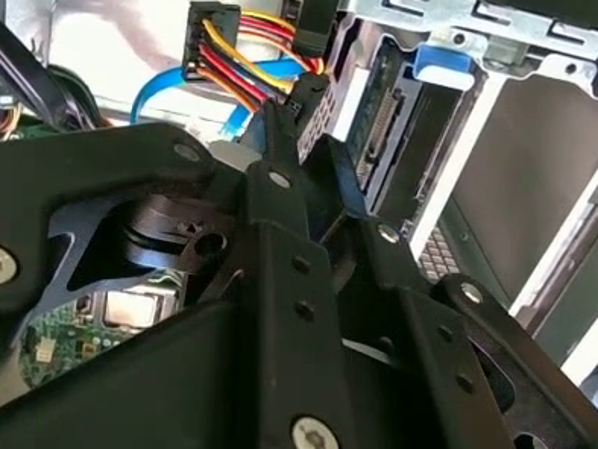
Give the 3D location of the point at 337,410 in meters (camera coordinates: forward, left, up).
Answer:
(0.074, -0.005, -0.022)

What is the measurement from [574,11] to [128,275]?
128mm

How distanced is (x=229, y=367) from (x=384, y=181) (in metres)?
0.13

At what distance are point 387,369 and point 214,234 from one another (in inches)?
1.66

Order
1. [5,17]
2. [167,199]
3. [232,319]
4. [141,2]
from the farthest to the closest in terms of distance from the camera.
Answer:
[141,2] > [5,17] > [167,199] > [232,319]

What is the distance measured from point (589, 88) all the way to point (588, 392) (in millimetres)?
401

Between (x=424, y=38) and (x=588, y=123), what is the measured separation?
93mm

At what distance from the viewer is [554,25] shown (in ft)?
0.53

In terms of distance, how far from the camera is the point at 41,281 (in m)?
0.07

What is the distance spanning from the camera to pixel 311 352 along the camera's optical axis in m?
0.08

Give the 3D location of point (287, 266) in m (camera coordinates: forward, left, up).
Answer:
(0.094, 0.002, -0.006)

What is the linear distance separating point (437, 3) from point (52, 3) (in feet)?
0.57

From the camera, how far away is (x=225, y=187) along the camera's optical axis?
122 mm

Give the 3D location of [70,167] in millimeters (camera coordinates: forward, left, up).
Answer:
(94, 37, 9)

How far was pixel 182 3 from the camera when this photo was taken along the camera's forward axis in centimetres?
31.2

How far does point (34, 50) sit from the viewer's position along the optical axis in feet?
0.85

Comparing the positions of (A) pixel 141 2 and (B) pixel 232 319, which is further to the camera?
(A) pixel 141 2

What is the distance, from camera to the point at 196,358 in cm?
8.1

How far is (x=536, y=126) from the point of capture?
0.27m

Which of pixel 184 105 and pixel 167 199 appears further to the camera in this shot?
pixel 184 105

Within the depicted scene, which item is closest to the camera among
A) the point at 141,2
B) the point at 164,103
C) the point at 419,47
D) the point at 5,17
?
the point at 419,47

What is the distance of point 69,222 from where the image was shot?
9.1 cm

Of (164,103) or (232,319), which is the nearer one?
(232,319)
